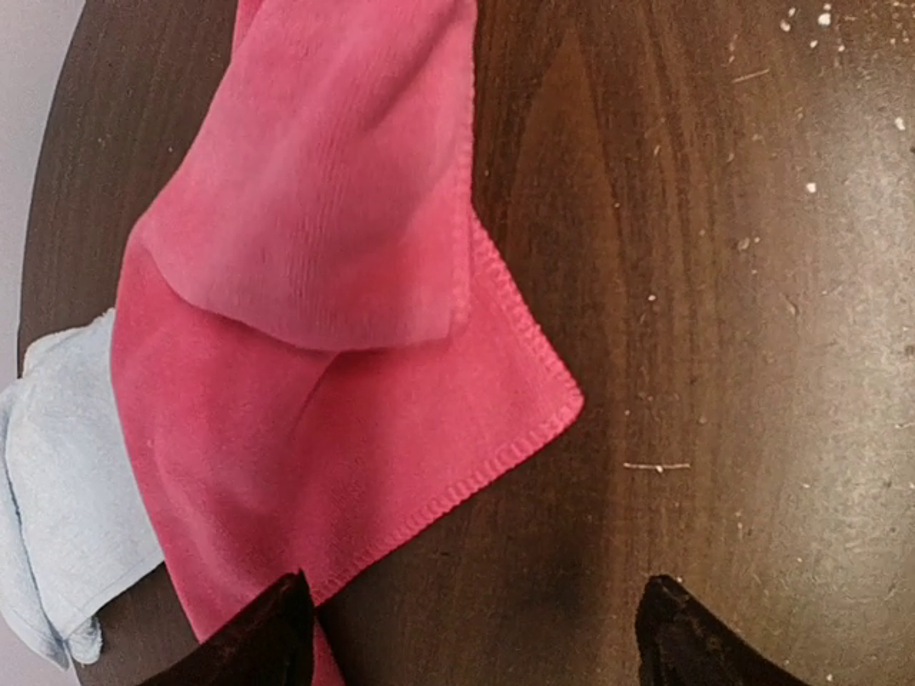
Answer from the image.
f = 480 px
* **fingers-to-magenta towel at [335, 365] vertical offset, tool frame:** 26 millimetres up
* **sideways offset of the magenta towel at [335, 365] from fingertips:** 43 millimetres left
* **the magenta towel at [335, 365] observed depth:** 143 millimetres
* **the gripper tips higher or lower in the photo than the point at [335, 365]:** lower
